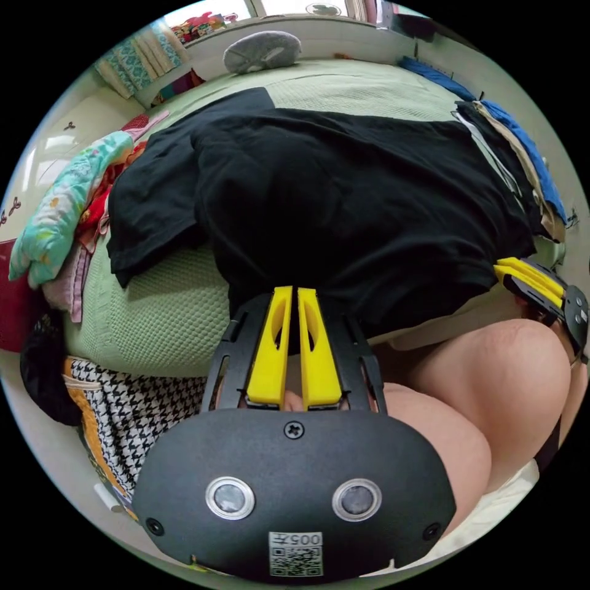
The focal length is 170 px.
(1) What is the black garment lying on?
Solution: A green textured bedspread
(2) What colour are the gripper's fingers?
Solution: The gripper's fingers are yellow.
(3) depth from camera for the spot at pixel (223, 432)
Solution: About 44mm
(4) What depth would a depth sensor at the camera report for the green bed @ (166, 301)?
Solution: About 206mm
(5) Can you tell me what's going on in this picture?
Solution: A fisheye view shows a black gripper with a garment spread out in front of it on a bed, with other clothes and fabrics around the edges, a second gripper at the right and someone's bare legs nearby.
(6) In this picture, how far from the camera is the spot at pixel (226, 164)?
Solution: About 139mm
